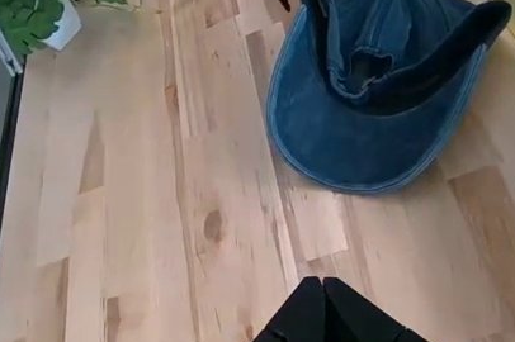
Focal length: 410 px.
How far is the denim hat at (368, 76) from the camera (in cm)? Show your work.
Actual span ~ 15.2 cm
Edges: (285, 44), (462, 112)
Apparent span = sqrt((462 - 285)**2 + (112 - 44)**2) = 190 px
Distance = focal length * actual span / apparent span = 410 * 15.2 / 190 = 32.8 cm
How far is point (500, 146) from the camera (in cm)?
31.8
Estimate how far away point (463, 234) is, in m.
0.300
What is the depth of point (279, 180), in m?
0.368
